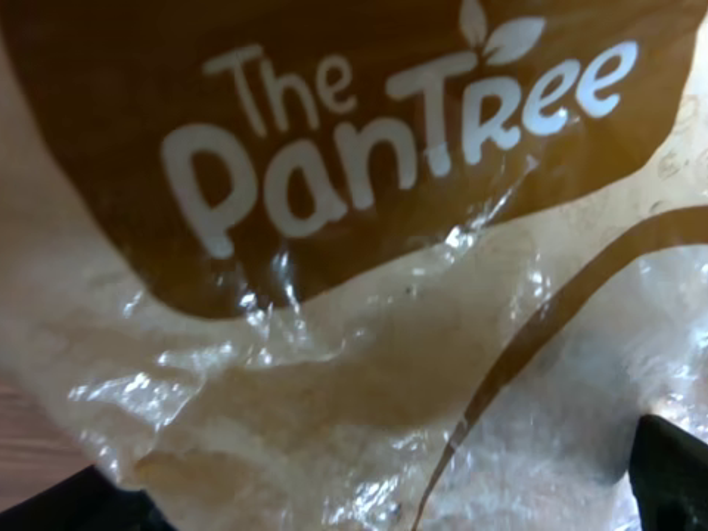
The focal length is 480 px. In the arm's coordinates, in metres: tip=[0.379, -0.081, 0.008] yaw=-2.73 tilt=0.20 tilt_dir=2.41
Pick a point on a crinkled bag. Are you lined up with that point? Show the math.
Crinkled bag: pixel (379, 238)
Spot straight below the gripper: (419, 436)
Error right in the picture ~ -0.006 m
Error up in the picture ~ 0.041 m
Picture right, in the arm's axes = (cos(yaw), sin(yaw)) = (cos(-2.73), sin(-2.73)) = (-0.916, -0.400)
Picture up, in the arm's axes = (-sin(yaw), cos(yaw)) = (0.400, -0.916)
Move = error right * picture right + error up * picture up = -0.006 * (-0.916, -0.400) + 0.041 * (0.400, -0.916) = (0.022, -0.035) m
Goal = tip + move = (0.379, -0.081) + (0.022, -0.035) = (0.401, -0.116) m
Distance to move = sqrt(0.022**2 + (-0.035)**2) = 0.041 m
Lined up (within 0.02 m)? 0.041 >= 0.02, so no
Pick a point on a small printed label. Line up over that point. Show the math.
Small printed label: pixel (359, 124)
Spot straight below the gripper: (419, 436)
Error right in the picture ~ -0.008 m
Error up in the picture ~ 0.059 m
Picture right, in the arm's axes = (cos(yaw), sin(yaw)) = (cos(-2.73), sin(-2.73)) = (-0.916, -0.400)
Picture up, in the arm's axes = (-sin(yaw), cos(yaw)) = (0.400, -0.916)
Move = error right * picture right + error up * picture up = -0.008 * (-0.916, -0.400) + 0.059 * (0.400, -0.916) = (0.031, -0.051) m
Goal = tip + move = (0.379, -0.081) + (0.031, -0.051) = (0.410, -0.132) m
Distance to move = sqrt(0.031**2 + (-0.051)**2) = 0.060 m
Lined up before the move (within 0.02 m)? 0.060 >= 0.02, so no
